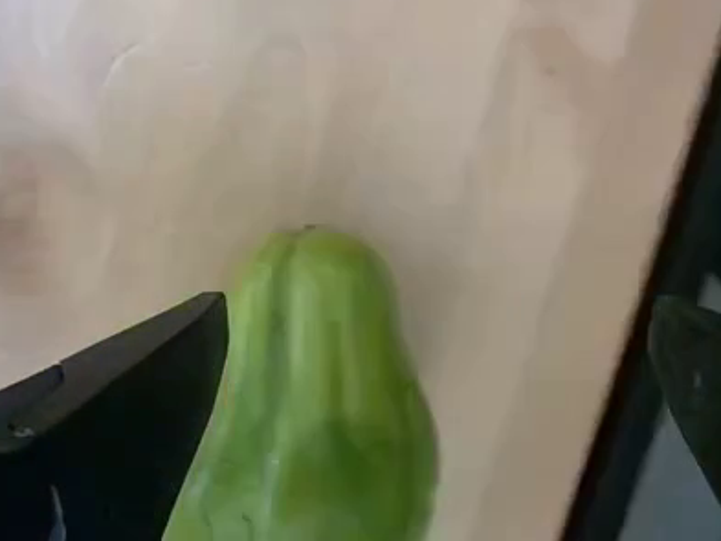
Aiming the end effector at the green squash near (310, 404) requires, in the camera image, a move down.
Along the gripper's pointing direction, the green squash near (310, 404) lies ahead of the fingertips by 2.1 cm.
To grasp the green squash near (310, 404), the jaws have to slide left.
